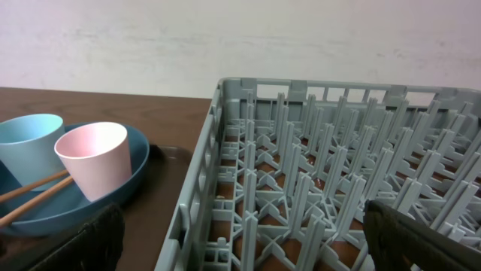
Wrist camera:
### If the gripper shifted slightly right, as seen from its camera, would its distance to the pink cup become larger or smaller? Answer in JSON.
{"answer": "larger"}

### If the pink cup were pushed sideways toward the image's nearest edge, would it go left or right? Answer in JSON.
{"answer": "left"}

